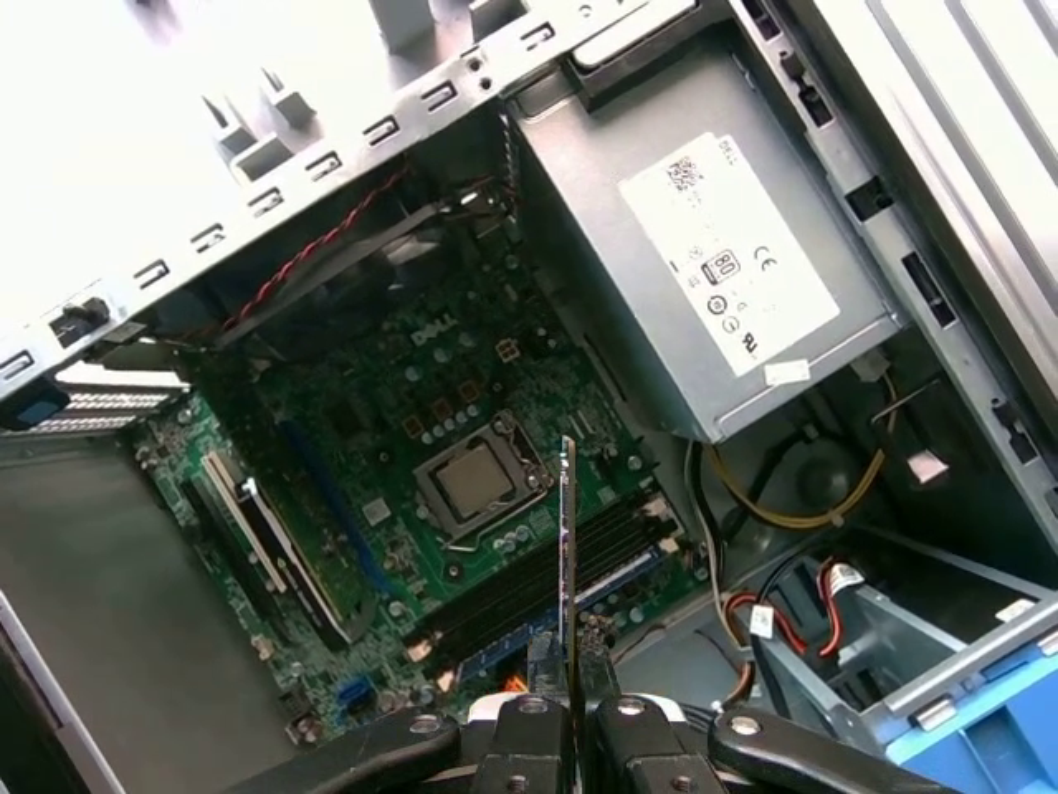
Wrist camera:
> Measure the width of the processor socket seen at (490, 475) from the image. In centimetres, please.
6.6 centimetres.
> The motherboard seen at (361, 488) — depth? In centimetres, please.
36.8 centimetres.
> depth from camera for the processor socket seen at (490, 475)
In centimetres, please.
36.1 centimetres.
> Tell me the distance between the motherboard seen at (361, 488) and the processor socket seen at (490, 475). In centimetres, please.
7.4 centimetres.
